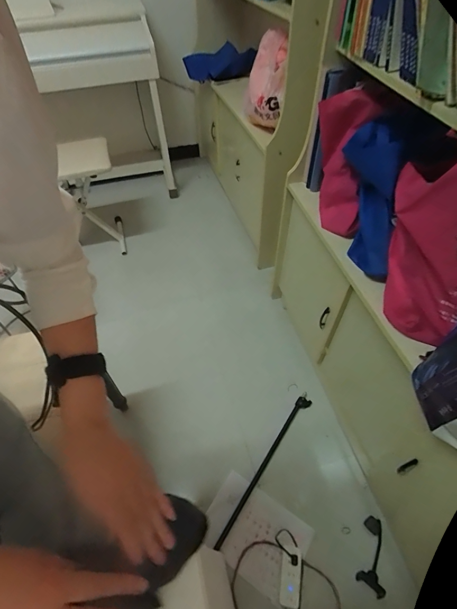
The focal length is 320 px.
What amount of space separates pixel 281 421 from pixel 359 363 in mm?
432

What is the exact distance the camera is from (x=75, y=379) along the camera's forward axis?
0.356m

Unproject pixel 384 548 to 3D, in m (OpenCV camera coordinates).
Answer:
(0.430, 0.676, 0.889)

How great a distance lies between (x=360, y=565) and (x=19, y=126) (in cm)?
116.6

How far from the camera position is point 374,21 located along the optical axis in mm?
646

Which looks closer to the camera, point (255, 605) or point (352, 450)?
point (255, 605)

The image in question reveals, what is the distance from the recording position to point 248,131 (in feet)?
4.585

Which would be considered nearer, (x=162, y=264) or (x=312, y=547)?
(x=312, y=547)

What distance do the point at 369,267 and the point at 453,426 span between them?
40.3 centimetres

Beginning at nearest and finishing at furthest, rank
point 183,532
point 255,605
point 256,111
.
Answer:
1. point 183,532
2. point 255,605
3. point 256,111

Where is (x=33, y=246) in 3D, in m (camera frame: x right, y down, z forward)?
(-0.207, -0.062, 0.341)

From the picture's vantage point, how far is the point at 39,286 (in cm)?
35.6

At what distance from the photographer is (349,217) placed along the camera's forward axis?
883mm

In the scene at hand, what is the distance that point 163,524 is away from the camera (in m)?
0.323

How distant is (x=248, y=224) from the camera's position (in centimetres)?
182.1

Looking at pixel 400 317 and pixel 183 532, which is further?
pixel 400 317

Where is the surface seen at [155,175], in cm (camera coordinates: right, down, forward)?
(-50.2, -88.2, 220.4)

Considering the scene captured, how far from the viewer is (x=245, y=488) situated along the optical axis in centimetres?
103.3

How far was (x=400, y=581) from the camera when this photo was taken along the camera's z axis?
2.777 feet

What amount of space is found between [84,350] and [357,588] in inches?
38.74

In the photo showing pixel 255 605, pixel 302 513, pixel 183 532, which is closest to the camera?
pixel 183 532

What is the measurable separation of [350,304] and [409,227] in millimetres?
287

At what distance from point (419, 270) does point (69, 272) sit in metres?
0.647
